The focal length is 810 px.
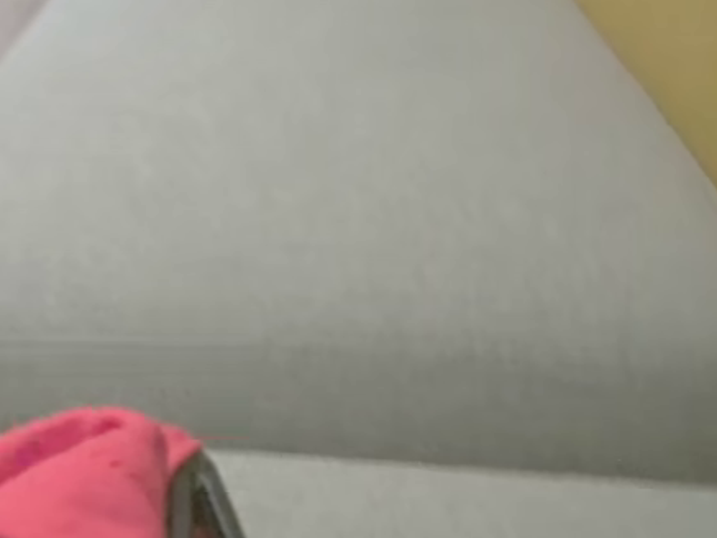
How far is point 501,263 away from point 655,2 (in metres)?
0.441

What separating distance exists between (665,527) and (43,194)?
0.380m

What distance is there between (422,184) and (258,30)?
0.280 metres

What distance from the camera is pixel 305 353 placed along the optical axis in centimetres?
42.6

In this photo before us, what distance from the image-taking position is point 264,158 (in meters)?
0.532

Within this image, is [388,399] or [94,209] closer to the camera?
[388,399]

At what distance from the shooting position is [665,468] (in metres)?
0.450

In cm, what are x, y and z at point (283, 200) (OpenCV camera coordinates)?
(-4.5, -3.9, 49.4)

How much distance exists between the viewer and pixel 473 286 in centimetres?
45.5

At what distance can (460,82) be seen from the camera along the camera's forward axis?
65.2 cm

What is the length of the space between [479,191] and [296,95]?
6.42 inches

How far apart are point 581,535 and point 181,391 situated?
0.215 m

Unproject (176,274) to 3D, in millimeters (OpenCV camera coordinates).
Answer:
(-98, 2, 444)

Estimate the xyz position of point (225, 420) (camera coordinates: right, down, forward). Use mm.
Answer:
(-68, 79, 421)

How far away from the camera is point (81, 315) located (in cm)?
42.4

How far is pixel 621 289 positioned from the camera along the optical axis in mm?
470

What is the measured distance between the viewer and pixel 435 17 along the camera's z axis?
0.781 metres

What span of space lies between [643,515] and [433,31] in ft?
1.727

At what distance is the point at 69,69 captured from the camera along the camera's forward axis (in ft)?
2.176

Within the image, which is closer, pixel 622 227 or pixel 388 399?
pixel 388 399
